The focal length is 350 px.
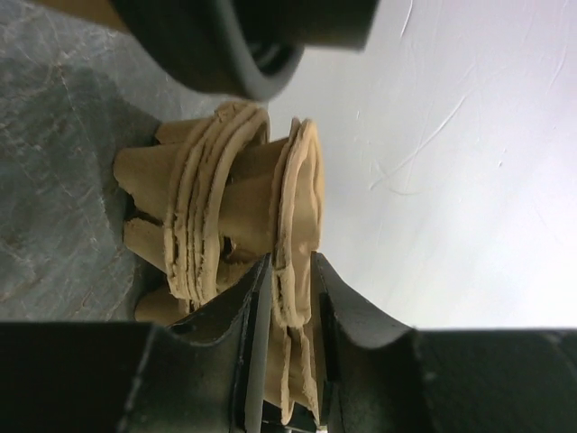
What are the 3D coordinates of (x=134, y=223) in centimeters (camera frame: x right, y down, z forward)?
(-8.5, 0.3, 18.8)

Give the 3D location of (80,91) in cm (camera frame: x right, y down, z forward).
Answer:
(-8.6, -5.1, 14.1)

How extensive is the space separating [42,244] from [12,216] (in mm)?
20

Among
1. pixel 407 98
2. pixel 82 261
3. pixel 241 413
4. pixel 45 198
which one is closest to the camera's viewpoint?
pixel 241 413

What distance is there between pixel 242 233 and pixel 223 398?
0.104 metres

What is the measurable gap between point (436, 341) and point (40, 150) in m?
0.146

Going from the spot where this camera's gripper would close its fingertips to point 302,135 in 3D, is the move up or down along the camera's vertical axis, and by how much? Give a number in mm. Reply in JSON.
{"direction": "up", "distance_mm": 56}

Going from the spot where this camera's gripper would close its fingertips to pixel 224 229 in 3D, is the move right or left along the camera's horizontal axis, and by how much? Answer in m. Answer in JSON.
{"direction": "left", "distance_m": 0.031}

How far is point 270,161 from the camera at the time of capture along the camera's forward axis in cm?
16.7

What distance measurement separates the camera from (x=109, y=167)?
0.171 m

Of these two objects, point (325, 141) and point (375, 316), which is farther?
point (325, 141)

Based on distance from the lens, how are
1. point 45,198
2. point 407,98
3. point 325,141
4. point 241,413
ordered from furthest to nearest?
point 325,141 → point 407,98 → point 45,198 → point 241,413

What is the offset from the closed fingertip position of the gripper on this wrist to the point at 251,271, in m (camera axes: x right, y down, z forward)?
(-0.012, -0.001, -0.029)

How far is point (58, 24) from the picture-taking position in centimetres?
12.3

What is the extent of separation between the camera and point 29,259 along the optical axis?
134 mm

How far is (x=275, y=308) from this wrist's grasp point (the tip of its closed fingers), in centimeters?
3.0

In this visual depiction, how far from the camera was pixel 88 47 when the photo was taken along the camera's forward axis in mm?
140

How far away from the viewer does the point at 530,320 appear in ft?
2.294

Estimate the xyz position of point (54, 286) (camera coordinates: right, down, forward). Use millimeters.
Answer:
(-104, 30, 151)

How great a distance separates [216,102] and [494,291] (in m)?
0.637

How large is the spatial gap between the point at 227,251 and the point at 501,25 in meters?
0.493

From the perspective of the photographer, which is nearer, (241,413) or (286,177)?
(241,413)

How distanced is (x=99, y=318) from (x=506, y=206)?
606 millimetres

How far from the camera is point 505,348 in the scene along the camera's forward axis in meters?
0.033

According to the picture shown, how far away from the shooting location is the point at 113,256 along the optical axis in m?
0.193

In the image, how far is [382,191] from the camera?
609mm
